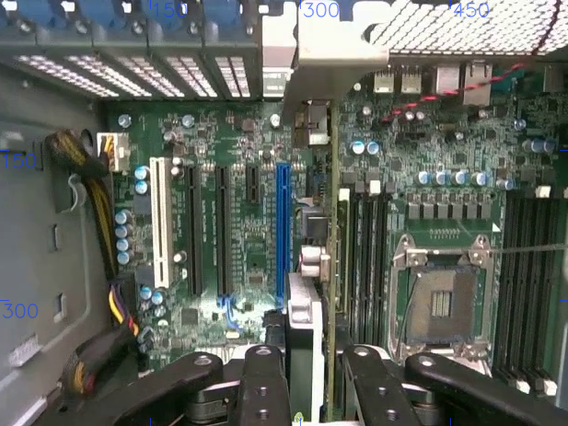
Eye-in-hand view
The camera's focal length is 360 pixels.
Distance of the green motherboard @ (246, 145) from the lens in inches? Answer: 9.6 inches
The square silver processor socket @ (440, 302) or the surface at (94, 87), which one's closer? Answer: The surface at (94, 87)
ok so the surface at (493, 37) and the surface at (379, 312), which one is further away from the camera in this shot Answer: The surface at (379, 312)
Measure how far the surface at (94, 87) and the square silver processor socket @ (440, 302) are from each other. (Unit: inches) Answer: 10.5 inches
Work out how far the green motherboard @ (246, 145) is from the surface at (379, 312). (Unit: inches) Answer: 5.9 inches
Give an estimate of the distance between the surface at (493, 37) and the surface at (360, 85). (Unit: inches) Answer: 3.2 inches
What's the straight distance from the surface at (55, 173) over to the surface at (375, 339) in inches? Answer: 9.1 inches
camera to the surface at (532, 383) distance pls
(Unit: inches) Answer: 10.2 inches
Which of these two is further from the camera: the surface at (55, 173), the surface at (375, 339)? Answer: The surface at (375, 339)
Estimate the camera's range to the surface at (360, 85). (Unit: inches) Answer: 9.5 inches
